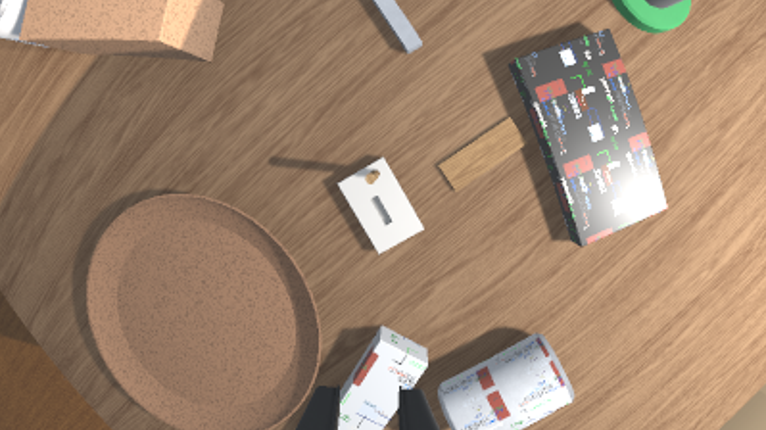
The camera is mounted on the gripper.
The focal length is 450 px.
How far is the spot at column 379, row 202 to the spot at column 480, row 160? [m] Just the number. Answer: 0.10
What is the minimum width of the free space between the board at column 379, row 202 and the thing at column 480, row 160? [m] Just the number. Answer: 0.04
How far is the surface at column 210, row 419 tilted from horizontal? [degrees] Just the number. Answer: 34
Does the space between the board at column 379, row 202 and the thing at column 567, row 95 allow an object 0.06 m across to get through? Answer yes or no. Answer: yes
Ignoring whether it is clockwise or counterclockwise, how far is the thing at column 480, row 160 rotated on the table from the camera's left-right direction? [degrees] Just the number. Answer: 35
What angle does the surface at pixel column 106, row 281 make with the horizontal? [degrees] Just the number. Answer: 33
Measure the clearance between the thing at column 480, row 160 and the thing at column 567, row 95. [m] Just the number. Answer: 0.01
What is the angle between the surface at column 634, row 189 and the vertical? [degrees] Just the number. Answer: 90
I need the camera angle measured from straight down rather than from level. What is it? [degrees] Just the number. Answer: 9
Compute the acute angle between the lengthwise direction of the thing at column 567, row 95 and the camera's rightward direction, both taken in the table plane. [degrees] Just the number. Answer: 67
